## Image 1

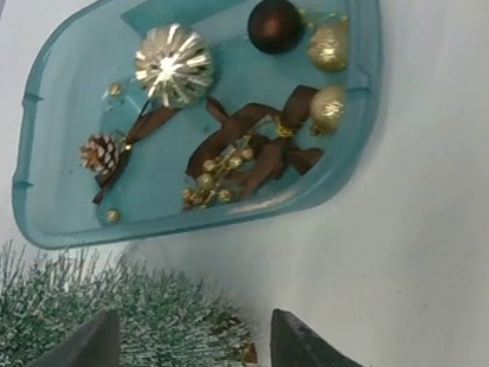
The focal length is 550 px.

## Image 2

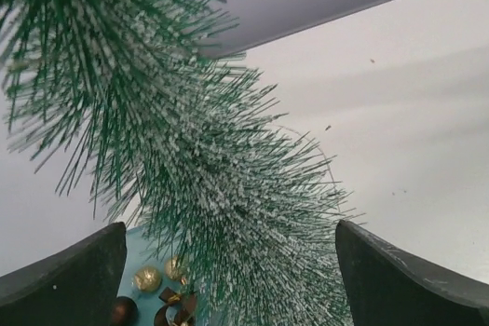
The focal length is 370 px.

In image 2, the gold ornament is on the left.
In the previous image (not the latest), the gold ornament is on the right.
